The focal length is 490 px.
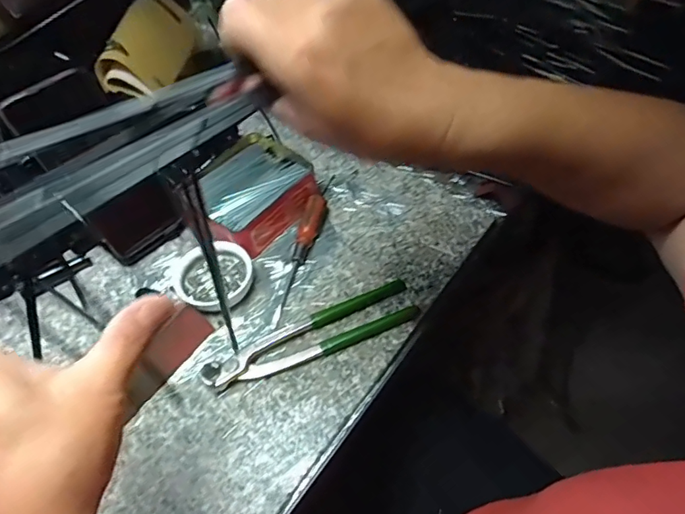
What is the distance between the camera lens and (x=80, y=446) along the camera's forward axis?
0.222m

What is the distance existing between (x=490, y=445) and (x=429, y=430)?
0.266 feet

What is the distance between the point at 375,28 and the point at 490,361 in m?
0.813

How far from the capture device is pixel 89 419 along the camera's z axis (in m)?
0.228

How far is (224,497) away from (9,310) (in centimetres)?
30.4

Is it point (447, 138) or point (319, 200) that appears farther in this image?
point (319, 200)

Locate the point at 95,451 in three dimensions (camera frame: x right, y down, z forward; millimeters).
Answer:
(-106, 85, 228)

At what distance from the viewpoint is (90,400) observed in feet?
0.757

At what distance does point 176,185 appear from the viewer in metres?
0.565

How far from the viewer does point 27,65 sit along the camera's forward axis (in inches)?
24.29

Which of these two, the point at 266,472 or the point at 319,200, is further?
the point at 319,200

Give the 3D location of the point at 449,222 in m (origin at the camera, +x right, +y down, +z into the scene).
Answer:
(0.122, -0.040, 0.547)

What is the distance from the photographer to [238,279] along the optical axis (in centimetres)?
50.6

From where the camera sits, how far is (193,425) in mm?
437

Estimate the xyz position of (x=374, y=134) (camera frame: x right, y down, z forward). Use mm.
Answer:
(17, -62, 249)

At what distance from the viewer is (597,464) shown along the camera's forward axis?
79.4 cm

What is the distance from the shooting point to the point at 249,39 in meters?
0.229

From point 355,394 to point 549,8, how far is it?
53.0 cm

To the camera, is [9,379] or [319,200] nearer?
[9,379]

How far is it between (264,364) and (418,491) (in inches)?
12.77

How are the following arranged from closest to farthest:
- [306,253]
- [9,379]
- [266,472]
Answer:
[9,379] < [266,472] < [306,253]

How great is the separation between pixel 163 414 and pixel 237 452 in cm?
7.6

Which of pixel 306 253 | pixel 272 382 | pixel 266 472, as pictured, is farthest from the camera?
pixel 306 253
